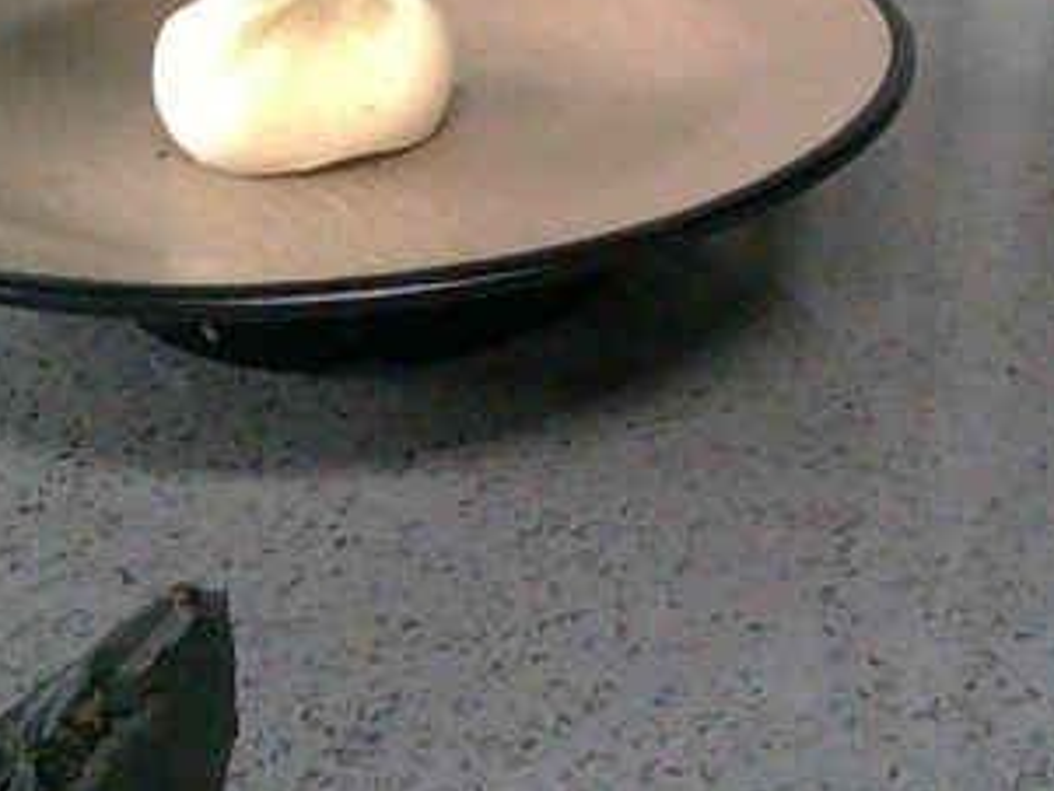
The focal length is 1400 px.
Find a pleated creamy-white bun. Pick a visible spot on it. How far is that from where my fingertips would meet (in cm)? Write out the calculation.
Where the fingertips would meet: at (765, 631), depth: about 10.0 cm
Pleated creamy-white bun: at (309, 64), depth: about 26.7 cm
Forward = object depth - fingertip depth = 26.7 - 10.0 = 16.7 cm
Right of the fingertips: about -7.4 cm
Down from the fingertips: about -7.1 cm
Distance = sqrt(forward^2 + right^2 + down^2) = sqrt(16.7^2 + (-7.4)^2 + (-7.1)^2) = 19.6 cm
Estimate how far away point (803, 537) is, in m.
0.22
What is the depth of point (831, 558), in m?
0.22
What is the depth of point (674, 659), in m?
0.20
